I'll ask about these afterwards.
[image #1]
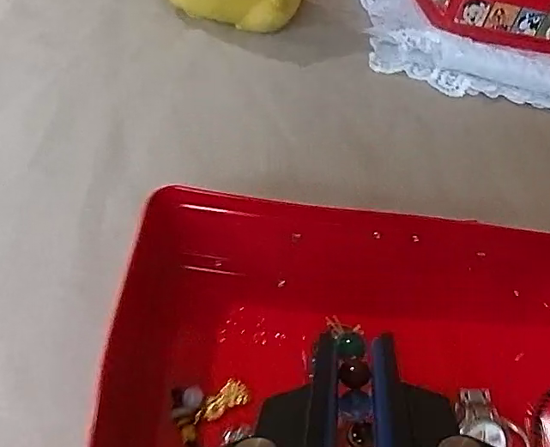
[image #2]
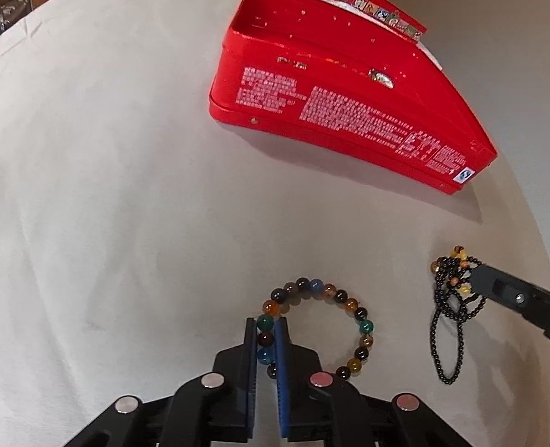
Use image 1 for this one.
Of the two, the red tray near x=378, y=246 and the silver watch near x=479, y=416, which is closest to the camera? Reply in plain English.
That would be the silver watch.
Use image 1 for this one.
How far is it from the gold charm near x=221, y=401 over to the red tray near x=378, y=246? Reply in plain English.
They're about 11 cm apart.
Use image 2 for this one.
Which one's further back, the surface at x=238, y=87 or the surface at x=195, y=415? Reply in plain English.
The surface at x=238, y=87 sits farther back.
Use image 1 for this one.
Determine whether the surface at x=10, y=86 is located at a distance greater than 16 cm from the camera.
yes
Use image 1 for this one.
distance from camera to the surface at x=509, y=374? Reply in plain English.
Depth: 28 cm.
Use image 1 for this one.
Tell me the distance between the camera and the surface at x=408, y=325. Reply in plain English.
I'd estimate 29 cm.
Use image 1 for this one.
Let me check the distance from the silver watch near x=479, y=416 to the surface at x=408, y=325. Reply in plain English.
Straight line: 7 cm.
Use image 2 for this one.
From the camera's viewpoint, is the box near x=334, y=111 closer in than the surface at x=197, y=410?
no
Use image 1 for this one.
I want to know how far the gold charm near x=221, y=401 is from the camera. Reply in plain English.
Roughly 25 cm from the viewpoint.
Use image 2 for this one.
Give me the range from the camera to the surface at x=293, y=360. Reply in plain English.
9 cm, roughly.
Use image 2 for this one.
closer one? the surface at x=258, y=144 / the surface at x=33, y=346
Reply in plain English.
The surface at x=33, y=346 is in front.
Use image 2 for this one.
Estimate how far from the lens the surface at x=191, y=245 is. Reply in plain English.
The depth is 14 cm.
